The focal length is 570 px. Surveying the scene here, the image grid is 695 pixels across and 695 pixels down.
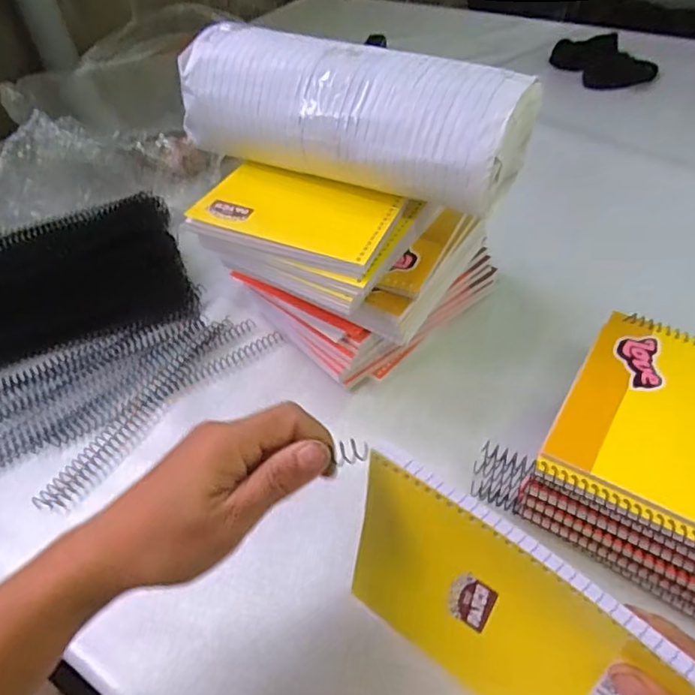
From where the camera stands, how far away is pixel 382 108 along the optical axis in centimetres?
37.7

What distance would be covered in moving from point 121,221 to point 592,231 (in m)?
0.510

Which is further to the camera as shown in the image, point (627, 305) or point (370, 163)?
point (627, 305)

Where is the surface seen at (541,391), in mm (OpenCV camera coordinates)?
(163, 37, 476)

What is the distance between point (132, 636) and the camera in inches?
14.49

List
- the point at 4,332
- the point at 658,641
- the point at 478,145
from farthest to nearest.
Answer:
the point at 4,332 → the point at 478,145 → the point at 658,641

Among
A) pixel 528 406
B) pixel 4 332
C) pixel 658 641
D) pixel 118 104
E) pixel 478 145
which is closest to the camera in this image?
pixel 658 641

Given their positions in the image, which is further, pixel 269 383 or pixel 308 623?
pixel 269 383

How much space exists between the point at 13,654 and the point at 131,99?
93.1 centimetres

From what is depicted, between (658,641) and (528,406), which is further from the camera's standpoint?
(528,406)

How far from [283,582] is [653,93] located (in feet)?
2.980

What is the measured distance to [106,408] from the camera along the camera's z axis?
1.630 ft

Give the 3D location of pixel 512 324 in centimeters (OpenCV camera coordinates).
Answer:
(15.8, -2.2, 54.1)

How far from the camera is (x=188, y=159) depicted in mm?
707

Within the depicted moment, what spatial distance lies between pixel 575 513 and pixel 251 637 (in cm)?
22.5

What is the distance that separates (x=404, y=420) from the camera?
0.473 metres

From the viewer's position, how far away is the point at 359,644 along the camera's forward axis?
35.3 centimetres

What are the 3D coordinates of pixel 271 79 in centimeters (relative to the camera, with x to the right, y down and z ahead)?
(-5.5, -19.3, 40.7)

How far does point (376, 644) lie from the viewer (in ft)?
1.150

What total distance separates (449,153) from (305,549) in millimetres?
287

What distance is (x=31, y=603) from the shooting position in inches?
9.57

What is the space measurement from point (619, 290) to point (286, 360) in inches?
13.12

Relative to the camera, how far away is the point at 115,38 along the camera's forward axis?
2.940ft
